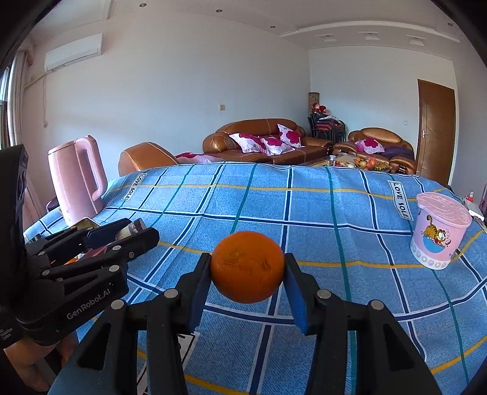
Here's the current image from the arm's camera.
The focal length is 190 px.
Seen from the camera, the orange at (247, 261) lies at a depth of 3.8 in.
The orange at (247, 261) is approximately 1.6 in in width.
